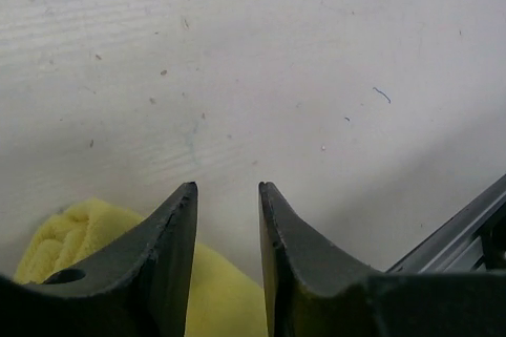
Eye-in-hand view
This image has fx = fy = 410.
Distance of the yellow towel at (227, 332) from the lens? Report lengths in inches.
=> 7.7
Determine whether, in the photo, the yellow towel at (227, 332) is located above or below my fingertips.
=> below
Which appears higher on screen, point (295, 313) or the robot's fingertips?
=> the robot's fingertips
